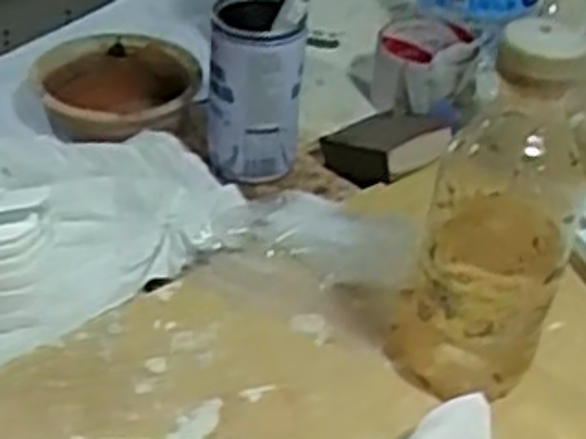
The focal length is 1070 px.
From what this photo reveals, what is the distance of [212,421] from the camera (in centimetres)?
57.4

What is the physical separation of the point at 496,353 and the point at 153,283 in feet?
0.721

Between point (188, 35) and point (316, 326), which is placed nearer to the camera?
point (316, 326)

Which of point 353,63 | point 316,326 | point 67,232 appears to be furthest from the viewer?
point 353,63

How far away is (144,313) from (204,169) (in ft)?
0.538

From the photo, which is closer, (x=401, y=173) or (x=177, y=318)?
(x=177, y=318)

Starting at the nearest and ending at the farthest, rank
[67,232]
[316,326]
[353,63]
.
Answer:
1. [316,326]
2. [67,232]
3. [353,63]

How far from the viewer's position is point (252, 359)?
2.013 feet

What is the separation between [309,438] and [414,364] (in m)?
0.081

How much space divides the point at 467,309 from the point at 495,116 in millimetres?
100

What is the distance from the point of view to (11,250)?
0.607 m

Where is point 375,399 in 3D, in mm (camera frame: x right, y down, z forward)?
(45, 97, 584)

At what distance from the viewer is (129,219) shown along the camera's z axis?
0.709m

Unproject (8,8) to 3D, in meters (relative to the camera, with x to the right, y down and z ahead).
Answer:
(-0.447, -0.331, 1.664)

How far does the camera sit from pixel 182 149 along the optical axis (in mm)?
791

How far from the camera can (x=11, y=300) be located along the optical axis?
2.053 ft

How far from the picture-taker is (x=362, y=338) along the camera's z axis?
63.2 cm

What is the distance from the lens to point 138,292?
2.189 ft

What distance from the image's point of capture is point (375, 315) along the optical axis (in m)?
0.637

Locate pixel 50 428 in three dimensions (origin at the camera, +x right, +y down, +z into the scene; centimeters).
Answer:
(-12.8, 11.1, 56.6)

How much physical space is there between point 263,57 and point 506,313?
24.9 cm

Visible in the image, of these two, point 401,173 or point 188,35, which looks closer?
point 401,173

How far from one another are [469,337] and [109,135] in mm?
336
